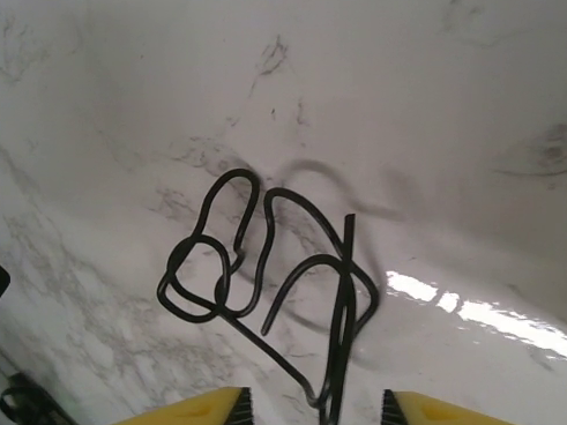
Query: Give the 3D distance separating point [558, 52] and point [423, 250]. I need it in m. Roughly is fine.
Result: Looks like 0.06m.
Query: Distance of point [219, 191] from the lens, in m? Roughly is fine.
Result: Depth: 0.17m.
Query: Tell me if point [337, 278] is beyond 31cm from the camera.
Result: No.
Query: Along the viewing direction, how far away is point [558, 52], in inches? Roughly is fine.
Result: Point [558, 52] sits about 4in away.
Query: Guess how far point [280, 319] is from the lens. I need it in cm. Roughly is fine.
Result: 17cm.
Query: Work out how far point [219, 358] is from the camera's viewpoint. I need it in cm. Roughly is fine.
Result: It's about 20cm away.
